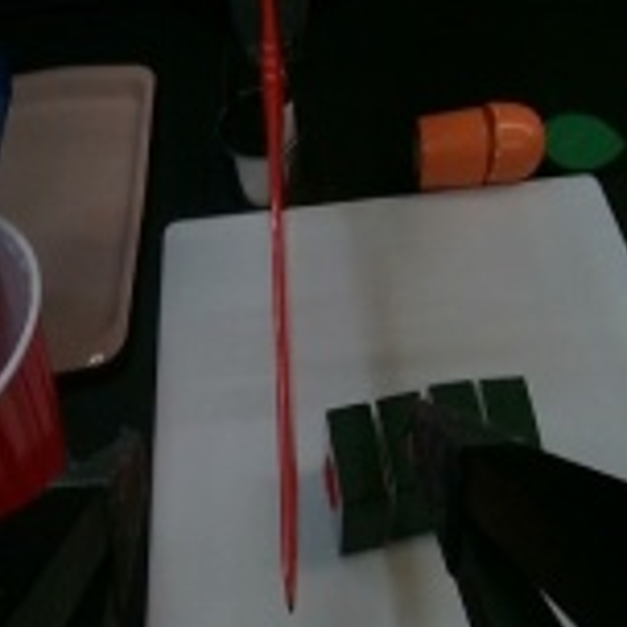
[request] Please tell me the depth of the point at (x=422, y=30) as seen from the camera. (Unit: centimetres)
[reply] about 62.1 cm
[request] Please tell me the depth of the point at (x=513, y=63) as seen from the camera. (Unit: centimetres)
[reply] about 57.9 cm
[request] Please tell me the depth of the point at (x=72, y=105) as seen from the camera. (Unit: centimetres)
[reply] about 55.6 cm
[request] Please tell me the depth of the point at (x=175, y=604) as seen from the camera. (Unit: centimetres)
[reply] about 32.0 cm
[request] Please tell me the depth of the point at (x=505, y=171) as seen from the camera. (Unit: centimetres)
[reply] about 47.6 cm
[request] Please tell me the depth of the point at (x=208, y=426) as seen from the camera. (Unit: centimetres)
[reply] about 38.0 cm
